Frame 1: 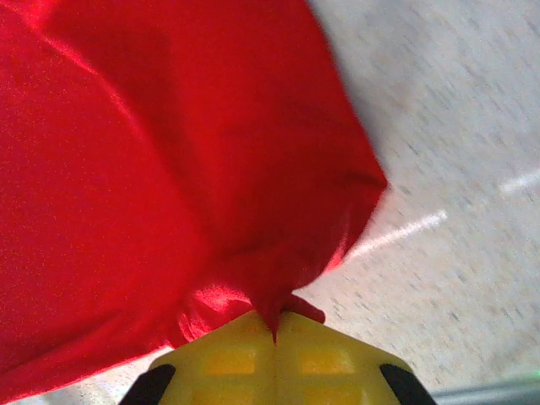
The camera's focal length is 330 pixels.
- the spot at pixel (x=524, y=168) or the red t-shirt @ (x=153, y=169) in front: The spot at pixel (x=524, y=168)
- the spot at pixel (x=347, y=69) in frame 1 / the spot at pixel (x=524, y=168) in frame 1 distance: 0.099 metres
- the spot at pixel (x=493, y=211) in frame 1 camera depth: 0.172 metres
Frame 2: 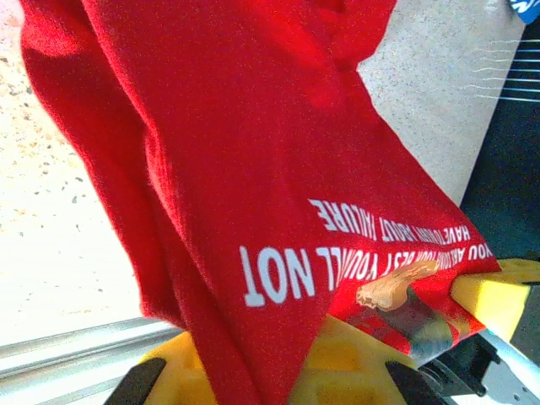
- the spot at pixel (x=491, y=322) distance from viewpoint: 0.192 metres
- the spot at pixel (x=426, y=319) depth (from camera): 0.161 metres
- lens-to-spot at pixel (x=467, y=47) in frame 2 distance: 0.448 metres
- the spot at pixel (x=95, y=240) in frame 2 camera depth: 0.180 metres
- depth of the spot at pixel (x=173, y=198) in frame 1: 0.227 metres
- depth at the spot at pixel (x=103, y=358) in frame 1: 0.317 metres
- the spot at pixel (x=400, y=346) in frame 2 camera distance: 0.133 metres
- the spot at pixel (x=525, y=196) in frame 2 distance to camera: 0.613 metres
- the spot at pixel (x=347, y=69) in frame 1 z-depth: 0.165 metres
